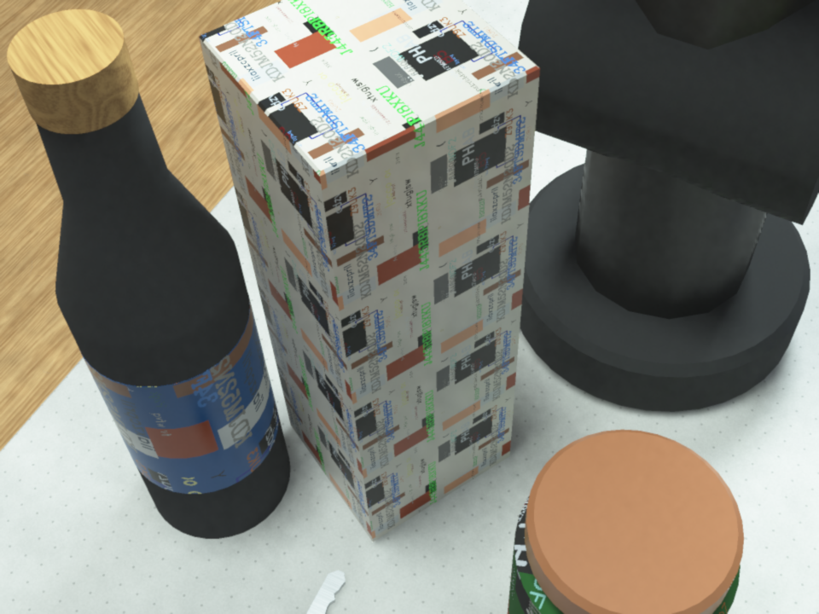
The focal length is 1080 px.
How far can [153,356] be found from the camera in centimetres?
34.1

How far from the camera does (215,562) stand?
43.9 cm

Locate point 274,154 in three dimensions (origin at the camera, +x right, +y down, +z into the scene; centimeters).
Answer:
(-3.7, -4.2, 29.8)

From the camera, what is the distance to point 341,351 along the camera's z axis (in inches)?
13.26

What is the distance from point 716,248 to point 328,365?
6.64 inches

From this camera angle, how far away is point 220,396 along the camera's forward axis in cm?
37.2

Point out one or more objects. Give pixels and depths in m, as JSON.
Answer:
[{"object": "box", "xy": [384, 232], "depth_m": 0.303}]

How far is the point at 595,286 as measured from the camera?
472 mm

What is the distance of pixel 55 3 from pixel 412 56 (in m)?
1.620

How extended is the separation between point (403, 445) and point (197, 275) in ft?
0.358

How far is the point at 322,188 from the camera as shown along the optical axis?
10.84 inches

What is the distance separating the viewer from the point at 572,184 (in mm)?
512

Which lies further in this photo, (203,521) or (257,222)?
(203,521)

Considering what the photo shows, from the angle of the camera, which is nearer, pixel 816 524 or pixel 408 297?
pixel 408 297

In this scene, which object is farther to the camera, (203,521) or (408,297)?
(203,521)

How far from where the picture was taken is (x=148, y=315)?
330 millimetres

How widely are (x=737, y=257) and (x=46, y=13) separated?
5.080ft

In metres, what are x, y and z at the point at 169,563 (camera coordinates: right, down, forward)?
(-0.098, 0.104, 0.440)
